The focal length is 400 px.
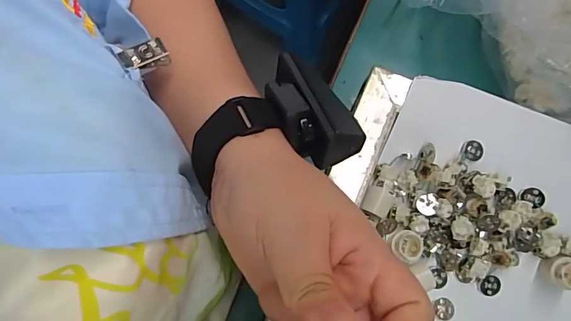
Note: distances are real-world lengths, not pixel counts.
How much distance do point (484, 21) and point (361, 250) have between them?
8.92 inches

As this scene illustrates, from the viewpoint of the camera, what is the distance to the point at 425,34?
0.335m

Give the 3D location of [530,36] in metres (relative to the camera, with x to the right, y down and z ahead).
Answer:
(0.176, -0.090, 0.286)

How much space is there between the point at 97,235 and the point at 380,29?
0.284 meters

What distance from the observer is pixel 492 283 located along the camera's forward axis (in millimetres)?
284

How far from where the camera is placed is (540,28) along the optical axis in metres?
0.278

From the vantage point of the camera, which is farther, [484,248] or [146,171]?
[484,248]

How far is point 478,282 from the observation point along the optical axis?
0.285 metres

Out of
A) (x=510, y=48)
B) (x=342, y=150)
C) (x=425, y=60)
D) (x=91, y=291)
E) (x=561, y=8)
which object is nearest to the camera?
(x=91, y=291)

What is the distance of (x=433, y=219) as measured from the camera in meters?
0.284

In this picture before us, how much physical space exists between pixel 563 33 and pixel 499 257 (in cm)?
16.0

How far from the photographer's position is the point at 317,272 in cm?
16.1

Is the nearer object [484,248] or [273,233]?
[273,233]

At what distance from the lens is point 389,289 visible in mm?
163

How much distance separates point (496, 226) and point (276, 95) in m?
0.181

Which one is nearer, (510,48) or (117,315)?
(117,315)

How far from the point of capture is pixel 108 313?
16.1 cm

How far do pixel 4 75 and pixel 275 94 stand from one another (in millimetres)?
124

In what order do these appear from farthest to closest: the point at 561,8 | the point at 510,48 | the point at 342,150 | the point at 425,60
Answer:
the point at 425,60 → the point at 510,48 → the point at 561,8 → the point at 342,150

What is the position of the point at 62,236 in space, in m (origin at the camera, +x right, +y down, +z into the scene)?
(-0.078, 0.026, 0.139)

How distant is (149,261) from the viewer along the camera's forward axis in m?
0.175

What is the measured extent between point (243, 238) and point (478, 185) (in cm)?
18.2

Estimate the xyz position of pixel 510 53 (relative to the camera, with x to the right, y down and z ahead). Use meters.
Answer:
(0.174, -0.083, 0.308)
